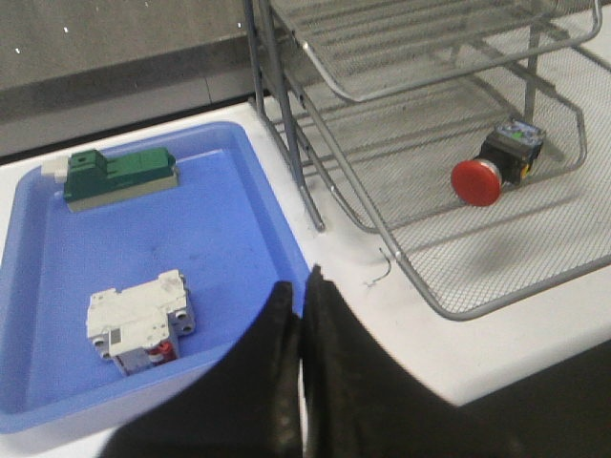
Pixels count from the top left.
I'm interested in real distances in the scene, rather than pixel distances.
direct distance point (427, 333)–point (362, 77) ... 212 millimeters
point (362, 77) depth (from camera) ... 377 millimeters
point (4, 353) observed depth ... 366 millimeters
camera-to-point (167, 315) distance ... 366 millimeters
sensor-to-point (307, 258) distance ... 448 millimeters
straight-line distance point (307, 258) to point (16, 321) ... 254 millimeters
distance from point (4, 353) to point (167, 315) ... 130 millimeters
